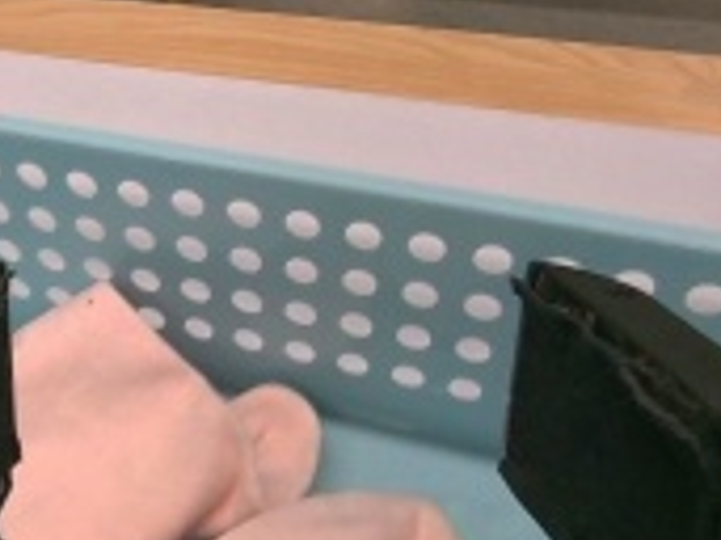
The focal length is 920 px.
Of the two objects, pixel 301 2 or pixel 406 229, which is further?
pixel 301 2

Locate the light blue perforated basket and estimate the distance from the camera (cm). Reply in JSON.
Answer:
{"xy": [347, 242], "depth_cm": 22.5}

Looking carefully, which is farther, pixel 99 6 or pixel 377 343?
pixel 99 6

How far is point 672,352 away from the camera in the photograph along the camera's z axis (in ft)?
0.285

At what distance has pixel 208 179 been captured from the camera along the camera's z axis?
0.728 feet

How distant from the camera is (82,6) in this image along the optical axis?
1.510ft

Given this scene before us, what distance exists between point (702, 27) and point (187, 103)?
132.0 cm

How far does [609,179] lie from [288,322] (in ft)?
0.505

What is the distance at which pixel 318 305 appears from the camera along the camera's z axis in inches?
9.49

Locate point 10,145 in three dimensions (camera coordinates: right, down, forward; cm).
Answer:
(-9.2, -3.3, 22.9)

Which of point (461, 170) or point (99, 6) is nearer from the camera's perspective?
point (461, 170)

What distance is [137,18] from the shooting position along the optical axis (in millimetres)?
451

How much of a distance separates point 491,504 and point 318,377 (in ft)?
0.183

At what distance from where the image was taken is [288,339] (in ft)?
0.826

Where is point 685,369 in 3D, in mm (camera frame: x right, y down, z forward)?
(27, 8, 84)

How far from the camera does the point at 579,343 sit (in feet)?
0.309

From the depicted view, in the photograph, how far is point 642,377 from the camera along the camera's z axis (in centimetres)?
8.6
